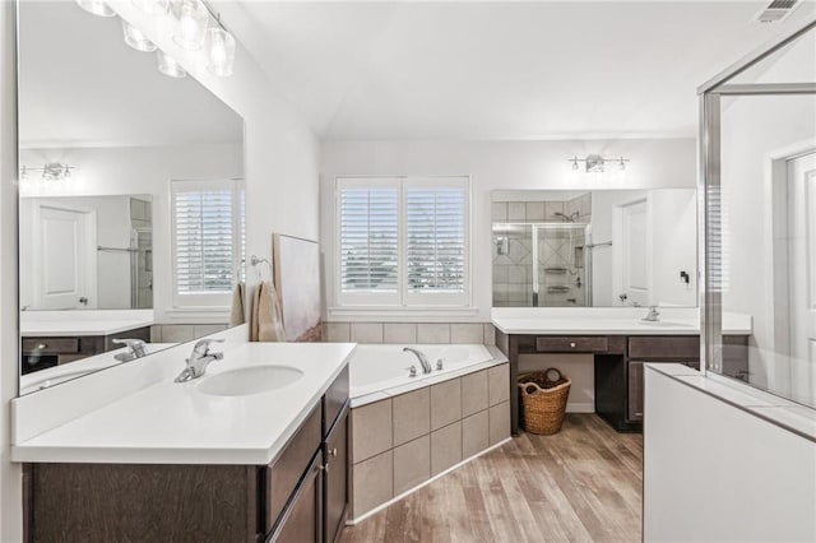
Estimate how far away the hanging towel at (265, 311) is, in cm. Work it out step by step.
Edge pixels: (267, 281), (267, 342)
True span ≈ 30.8 cm
Span in pixels = 342 - 281 = 61 px
Focal length ≈ 420 px
Depth = focal length · true span / span in pixels = 420 · 30.8 / 61 = 212.1 cm
